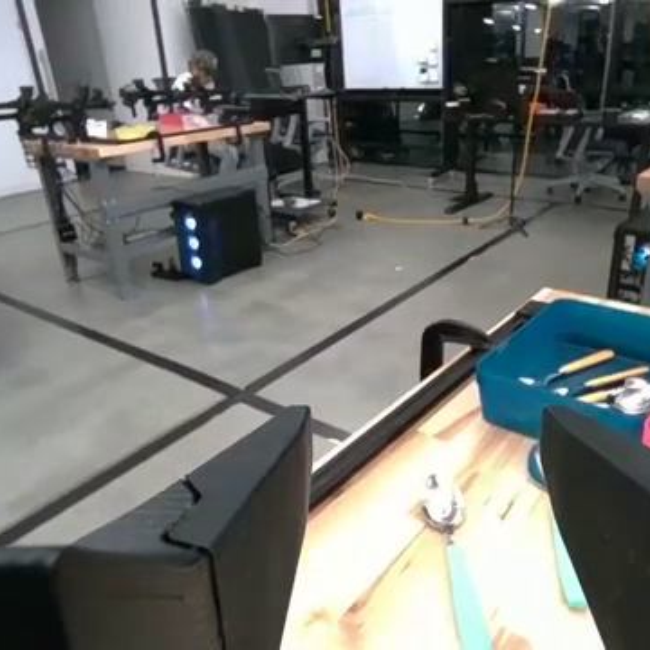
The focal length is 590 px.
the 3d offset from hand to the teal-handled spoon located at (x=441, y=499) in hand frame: right by 51 mm, down by 268 mm, forward by 348 mm
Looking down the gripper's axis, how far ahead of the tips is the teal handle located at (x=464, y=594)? 248 mm
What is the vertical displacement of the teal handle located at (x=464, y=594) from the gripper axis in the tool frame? down by 282 mm
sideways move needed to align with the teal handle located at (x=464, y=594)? right by 59 mm
